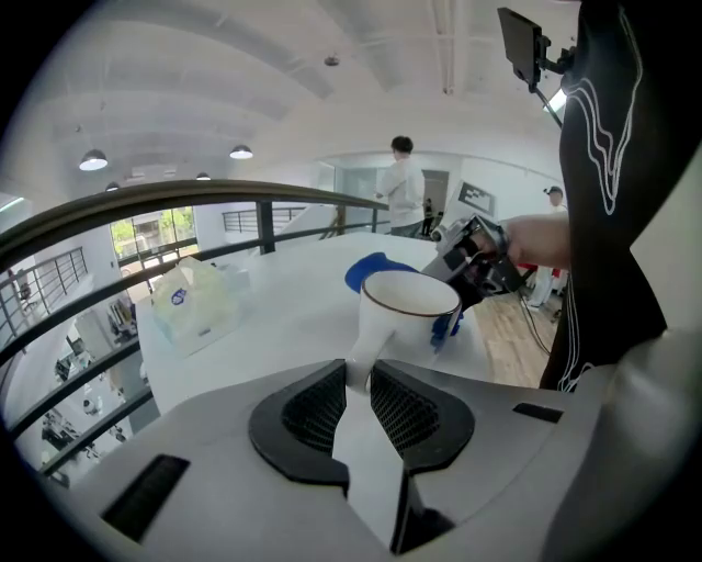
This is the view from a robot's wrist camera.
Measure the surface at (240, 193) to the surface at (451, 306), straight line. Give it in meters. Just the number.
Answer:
0.698
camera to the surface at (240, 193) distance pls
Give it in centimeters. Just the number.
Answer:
48.8
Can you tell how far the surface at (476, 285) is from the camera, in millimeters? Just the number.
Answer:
214
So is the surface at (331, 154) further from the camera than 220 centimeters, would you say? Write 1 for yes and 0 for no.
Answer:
1
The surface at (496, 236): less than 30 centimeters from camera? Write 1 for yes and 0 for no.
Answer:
1
